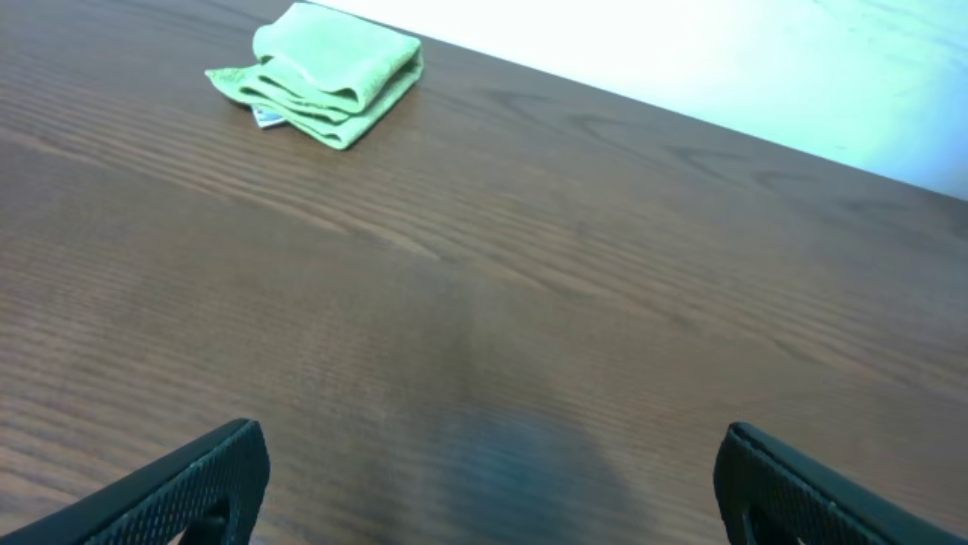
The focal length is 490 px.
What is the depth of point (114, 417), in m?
0.207
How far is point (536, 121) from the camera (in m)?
0.480
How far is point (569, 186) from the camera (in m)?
0.412
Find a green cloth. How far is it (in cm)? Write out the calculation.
Position in the image: (338, 68)
Edges: (254, 36), (395, 102)
Span in pixels = √((395 - 254)² + (102 - 36)²) = 156 px
True span ≈ 12.5 cm
Distance = focal length · true span / span in pixels = 490 · 12.5 / 156 = 39.3 cm
